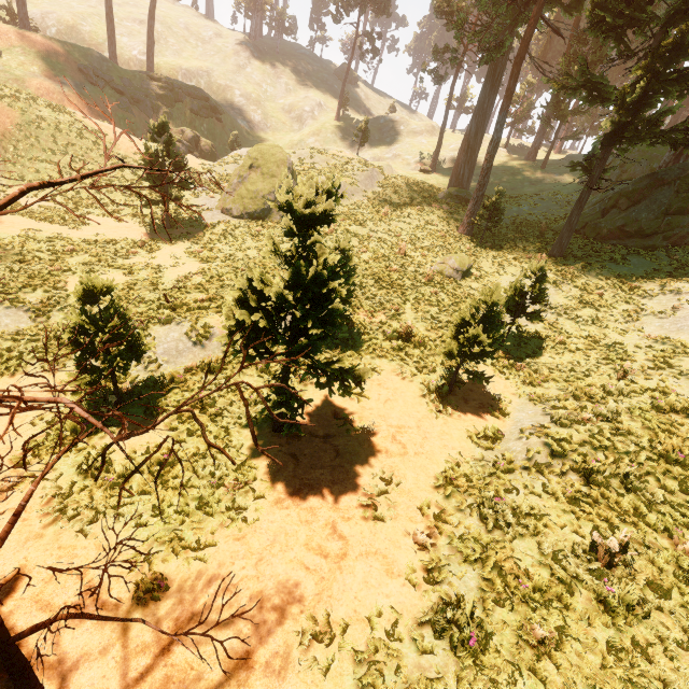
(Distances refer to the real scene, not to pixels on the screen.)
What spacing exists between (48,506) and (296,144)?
52459mm

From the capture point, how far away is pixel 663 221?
2064 centimetres

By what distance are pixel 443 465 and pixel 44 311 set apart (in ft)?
46.5

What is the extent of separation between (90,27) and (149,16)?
1273cm

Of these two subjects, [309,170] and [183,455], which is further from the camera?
[309,170]

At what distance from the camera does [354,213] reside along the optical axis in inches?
992

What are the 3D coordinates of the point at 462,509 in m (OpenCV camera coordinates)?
(2.54, 3.56, 7.43)

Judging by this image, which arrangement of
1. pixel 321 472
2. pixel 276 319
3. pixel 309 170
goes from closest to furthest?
pixel 276 319
pixel 321 472
pixel 309 170

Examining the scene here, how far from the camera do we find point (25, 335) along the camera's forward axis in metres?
11.3

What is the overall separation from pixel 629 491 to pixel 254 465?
8221 millimetres

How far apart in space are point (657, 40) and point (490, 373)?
18620 mm

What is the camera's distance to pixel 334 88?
216ft

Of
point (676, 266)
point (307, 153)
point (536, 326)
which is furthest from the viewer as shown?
point (307, 153)

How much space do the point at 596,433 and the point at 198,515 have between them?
9446mm

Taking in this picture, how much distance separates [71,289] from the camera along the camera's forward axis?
1352 centimetres

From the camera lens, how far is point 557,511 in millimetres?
7078

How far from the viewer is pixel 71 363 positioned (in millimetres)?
10742

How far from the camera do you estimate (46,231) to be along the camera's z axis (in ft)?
57.1

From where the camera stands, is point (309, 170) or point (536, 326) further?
point (309, 170)

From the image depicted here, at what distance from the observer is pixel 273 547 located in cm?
645

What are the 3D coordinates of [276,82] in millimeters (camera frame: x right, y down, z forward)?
(-11844, -45418, 59688)

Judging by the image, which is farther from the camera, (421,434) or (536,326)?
(536,326)

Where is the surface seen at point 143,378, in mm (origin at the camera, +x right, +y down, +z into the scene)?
(-6101, 1031, 10469)
